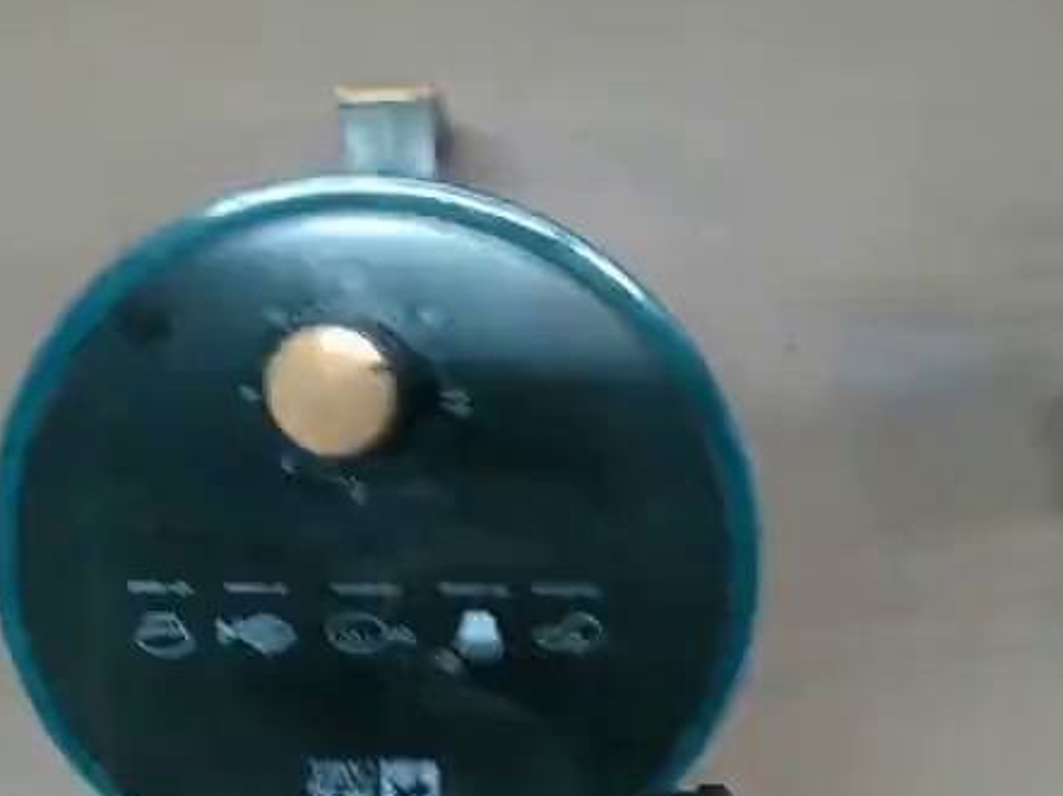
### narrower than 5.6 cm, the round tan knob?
yes

